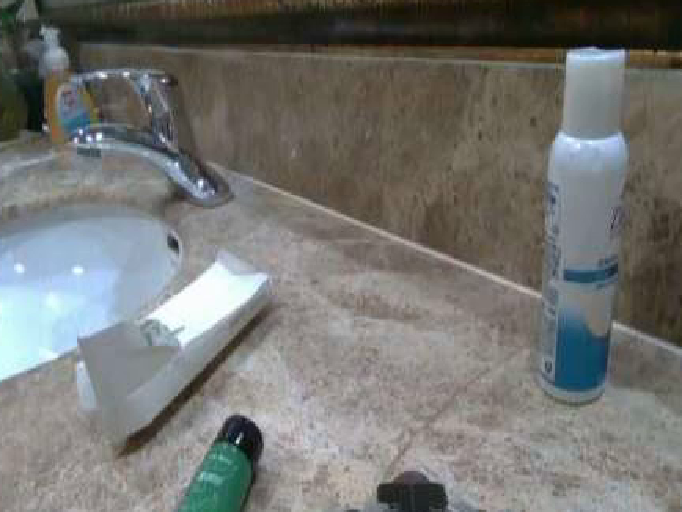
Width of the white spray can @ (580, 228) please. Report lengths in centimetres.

~3.5 centimetres

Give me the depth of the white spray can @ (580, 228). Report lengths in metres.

~0.256 metres

